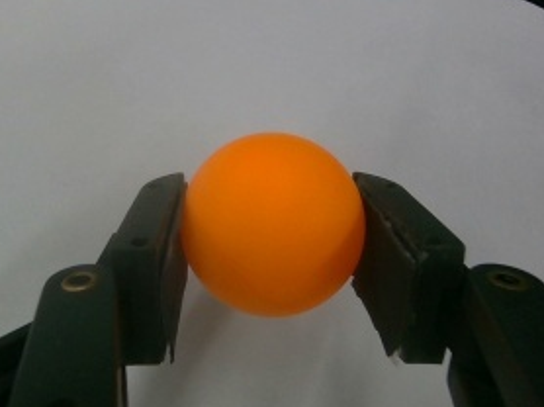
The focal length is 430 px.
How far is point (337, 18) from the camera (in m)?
0.221
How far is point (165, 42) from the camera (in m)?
0.190
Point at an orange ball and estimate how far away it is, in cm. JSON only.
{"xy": [274, 216], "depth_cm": 7.0}
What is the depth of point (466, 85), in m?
0.207
